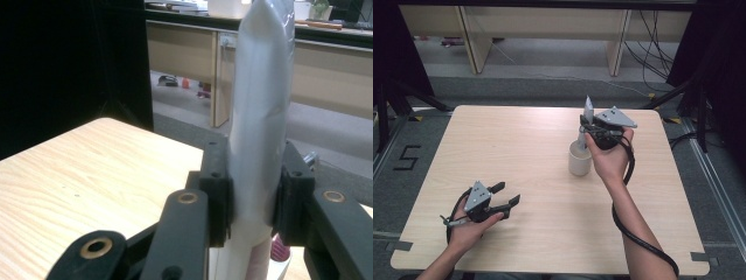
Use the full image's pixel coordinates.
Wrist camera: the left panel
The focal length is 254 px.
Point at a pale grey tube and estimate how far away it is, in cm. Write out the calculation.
Pixel: (260, 105)
Edge pixels: (230, 136), (284, 143)
Span in pixels = √((284 − 230)² + (143 − 136)²) = 54 px
Actual span ≈ 1.6 cm
Distance from the camera = focal length × actual span ÷ span in pixels = 254 × 1.6 ÷ 54 = 7.5 cm
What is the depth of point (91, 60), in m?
1.355
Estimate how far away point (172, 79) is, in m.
2.649
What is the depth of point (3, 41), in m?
1.023
